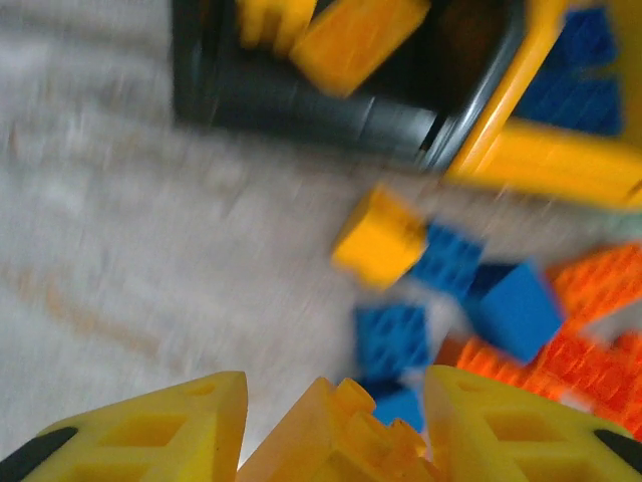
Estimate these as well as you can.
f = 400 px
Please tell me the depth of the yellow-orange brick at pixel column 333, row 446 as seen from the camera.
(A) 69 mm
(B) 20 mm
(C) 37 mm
A
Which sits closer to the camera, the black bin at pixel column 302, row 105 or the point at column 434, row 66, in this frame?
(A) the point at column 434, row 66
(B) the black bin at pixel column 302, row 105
B
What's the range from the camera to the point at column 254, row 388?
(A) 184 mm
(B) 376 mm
A
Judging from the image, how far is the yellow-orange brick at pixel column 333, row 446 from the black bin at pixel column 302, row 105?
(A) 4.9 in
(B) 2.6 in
A
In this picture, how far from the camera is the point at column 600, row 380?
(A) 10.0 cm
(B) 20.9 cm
B
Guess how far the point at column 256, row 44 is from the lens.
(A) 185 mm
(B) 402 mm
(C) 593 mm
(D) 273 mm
A
